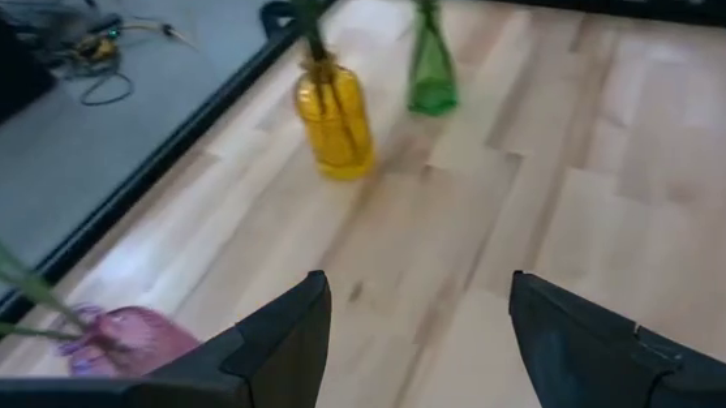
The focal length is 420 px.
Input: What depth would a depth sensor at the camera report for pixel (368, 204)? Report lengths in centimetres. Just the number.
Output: 41.5
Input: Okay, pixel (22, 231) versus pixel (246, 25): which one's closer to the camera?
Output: pixel (22, 231)
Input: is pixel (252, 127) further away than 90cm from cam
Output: No.
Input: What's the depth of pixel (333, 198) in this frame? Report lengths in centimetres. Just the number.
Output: 42.6
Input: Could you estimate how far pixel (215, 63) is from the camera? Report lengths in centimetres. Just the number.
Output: 226.5
